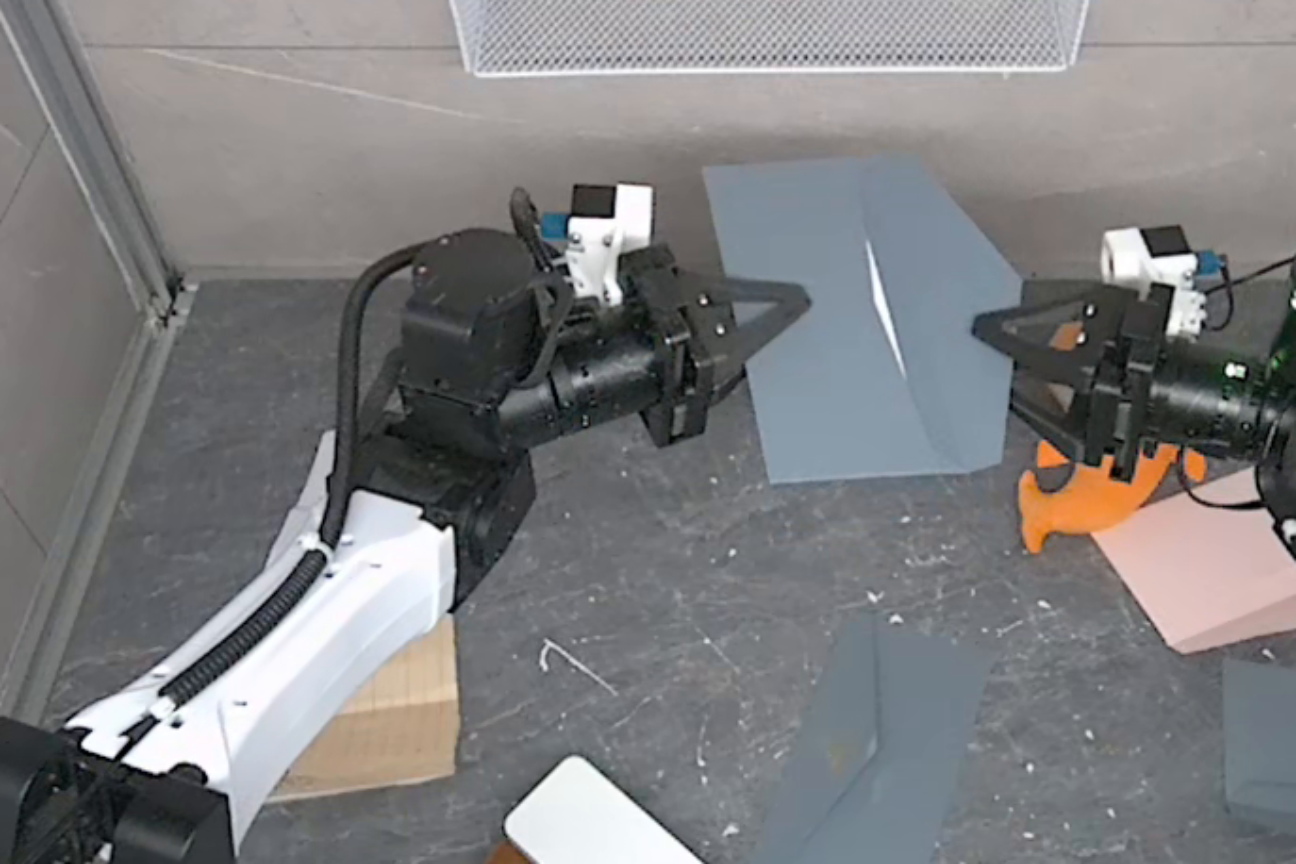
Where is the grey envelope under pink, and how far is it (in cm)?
(855, 825), 90.6 cm
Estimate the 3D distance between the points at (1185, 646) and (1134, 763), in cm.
10.0
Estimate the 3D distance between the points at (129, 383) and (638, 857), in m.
0.679
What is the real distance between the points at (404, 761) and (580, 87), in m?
0.538
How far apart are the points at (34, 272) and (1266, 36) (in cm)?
98.5
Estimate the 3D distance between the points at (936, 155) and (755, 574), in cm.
39.6
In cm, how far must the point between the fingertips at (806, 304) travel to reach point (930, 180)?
11.8
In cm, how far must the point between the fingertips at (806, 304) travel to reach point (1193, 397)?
21.1
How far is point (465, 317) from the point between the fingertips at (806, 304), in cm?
21.8
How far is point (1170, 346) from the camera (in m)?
0.732
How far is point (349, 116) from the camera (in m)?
1.129
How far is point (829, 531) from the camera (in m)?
1.062
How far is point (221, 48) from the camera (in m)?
1.087
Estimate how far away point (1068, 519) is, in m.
1.046
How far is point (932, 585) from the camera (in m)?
1.027
